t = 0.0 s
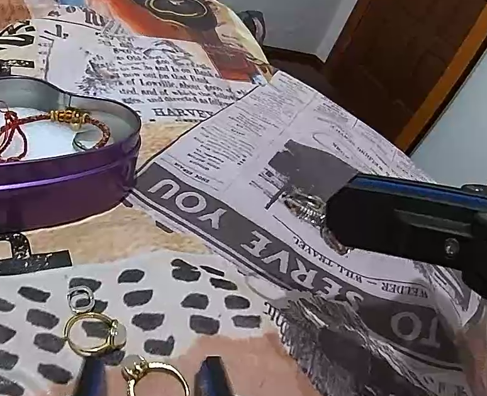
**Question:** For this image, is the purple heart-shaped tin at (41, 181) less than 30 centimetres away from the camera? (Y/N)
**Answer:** Y

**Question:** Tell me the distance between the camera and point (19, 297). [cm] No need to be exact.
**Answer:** 12 centimetres

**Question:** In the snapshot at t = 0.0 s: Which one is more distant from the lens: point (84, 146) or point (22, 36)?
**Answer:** point (22, 36)

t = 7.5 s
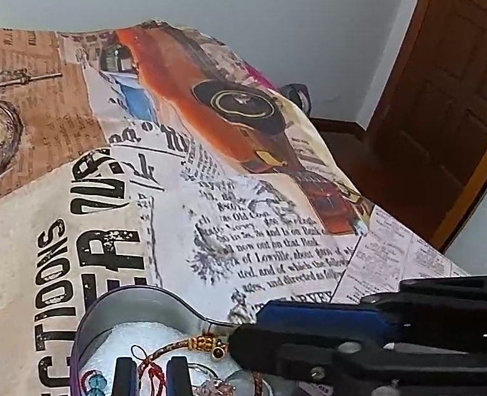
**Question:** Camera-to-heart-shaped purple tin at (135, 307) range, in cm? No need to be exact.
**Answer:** 18 centimetres

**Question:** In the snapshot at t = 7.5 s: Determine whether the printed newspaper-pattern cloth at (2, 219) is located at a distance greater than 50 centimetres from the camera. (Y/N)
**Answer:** N

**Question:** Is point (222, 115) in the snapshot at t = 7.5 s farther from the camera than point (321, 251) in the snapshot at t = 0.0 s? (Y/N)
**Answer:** Y

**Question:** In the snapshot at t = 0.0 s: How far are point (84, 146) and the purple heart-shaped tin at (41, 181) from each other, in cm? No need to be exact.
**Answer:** 4 centimetres

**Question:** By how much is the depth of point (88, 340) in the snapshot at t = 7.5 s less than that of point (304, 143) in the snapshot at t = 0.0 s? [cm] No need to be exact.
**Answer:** 14 centimetres

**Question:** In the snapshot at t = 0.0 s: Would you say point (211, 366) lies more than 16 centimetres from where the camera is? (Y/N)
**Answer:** N

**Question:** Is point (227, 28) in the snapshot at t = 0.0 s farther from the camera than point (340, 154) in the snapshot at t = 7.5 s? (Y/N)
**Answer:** N

